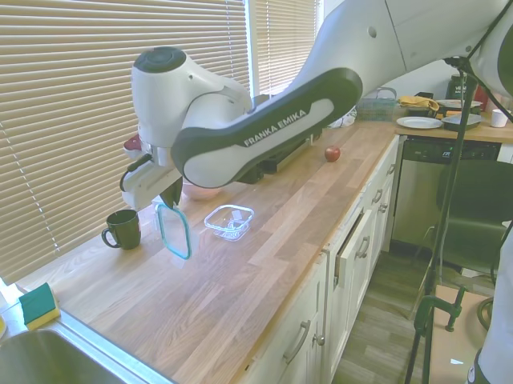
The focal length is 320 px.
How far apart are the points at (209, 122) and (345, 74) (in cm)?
17.3
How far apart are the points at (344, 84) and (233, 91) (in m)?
0.179
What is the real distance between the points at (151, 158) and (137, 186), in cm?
5.1
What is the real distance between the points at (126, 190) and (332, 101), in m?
0.366
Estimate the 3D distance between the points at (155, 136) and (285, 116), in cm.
23.1
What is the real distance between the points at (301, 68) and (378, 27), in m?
0.086
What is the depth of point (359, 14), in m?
0.333
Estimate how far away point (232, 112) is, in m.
0.436
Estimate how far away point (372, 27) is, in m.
0.328
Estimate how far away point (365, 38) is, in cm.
33.1
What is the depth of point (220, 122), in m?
0.406
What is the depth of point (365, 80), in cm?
35.1
